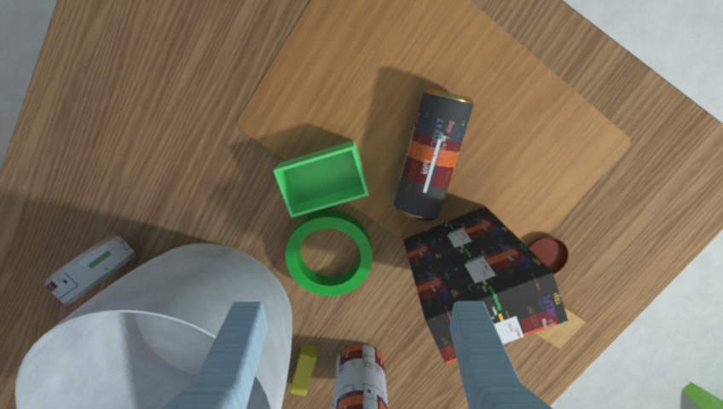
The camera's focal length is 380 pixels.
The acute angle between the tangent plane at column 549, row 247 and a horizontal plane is 0 deg.
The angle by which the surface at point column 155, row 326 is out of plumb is 90 deg.
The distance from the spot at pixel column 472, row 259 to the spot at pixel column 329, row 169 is 19 centimetres.
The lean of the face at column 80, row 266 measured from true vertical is 55 deg.
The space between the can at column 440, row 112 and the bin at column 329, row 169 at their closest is 3 centimetres.
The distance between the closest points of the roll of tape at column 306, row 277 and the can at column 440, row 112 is 5 centimetres.
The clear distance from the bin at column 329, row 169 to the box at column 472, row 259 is 8 centimetres.
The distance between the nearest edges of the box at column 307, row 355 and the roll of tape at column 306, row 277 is 9 centimetres.
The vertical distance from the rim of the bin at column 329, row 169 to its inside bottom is 4 centimetres.
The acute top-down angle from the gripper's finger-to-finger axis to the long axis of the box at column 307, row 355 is 74 deg.
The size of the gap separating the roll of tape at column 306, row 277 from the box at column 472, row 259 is 4 centimetres.
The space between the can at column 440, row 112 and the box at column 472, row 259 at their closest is 2 centimetres.
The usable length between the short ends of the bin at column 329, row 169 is 8 centimetres.
